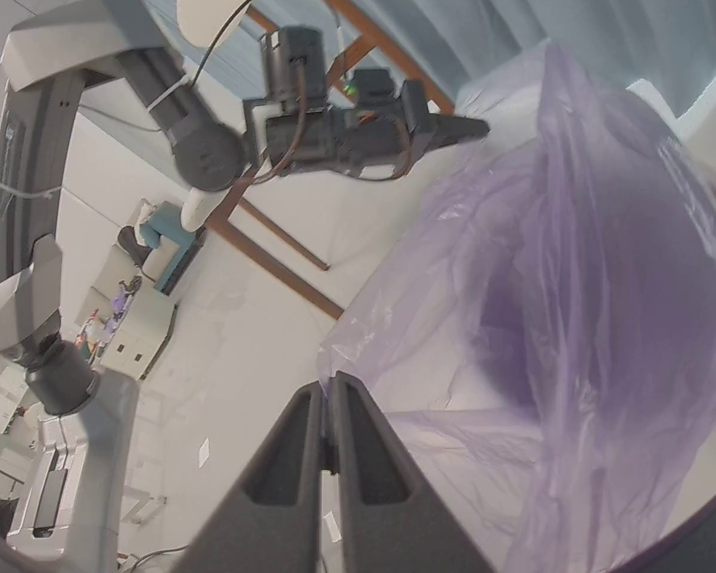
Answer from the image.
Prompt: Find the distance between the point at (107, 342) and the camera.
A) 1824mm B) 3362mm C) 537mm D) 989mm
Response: A

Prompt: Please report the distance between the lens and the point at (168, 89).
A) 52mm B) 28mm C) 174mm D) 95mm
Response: C

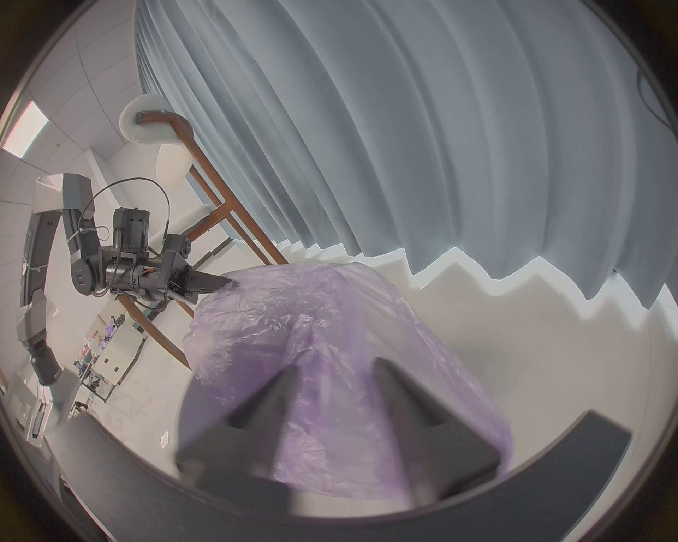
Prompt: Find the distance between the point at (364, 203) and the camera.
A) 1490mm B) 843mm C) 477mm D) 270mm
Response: C

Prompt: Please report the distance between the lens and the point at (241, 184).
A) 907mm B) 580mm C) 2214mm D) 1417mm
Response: A

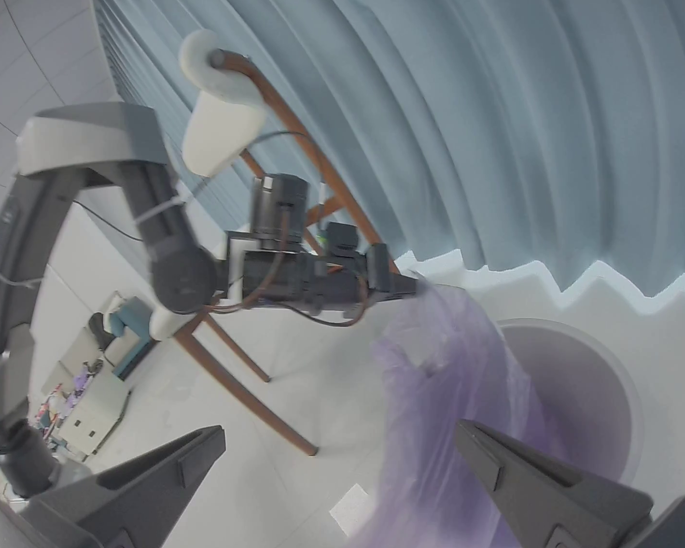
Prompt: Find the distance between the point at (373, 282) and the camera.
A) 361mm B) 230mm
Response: B

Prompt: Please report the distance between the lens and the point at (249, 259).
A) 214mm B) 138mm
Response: A

